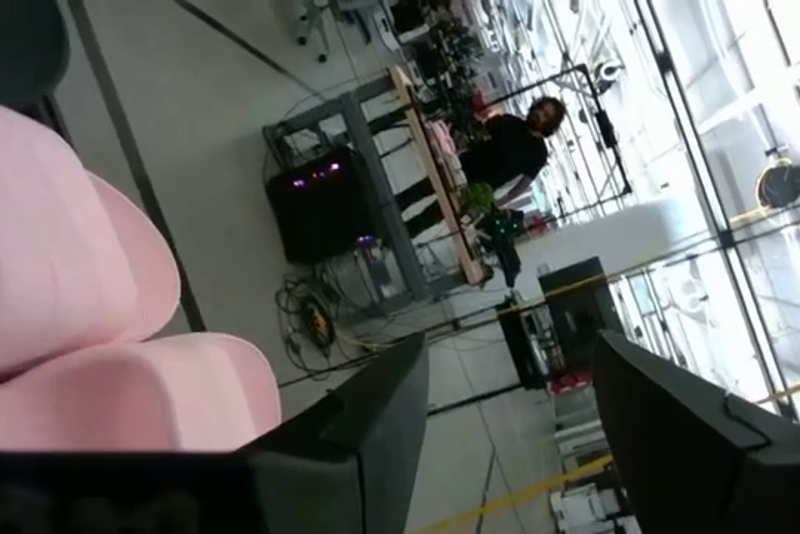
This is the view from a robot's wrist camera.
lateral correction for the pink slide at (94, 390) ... Left.
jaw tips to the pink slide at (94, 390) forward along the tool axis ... 1.3 inches.
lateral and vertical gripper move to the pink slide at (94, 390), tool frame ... Left 5.1 inches, then down 1.3 inches.
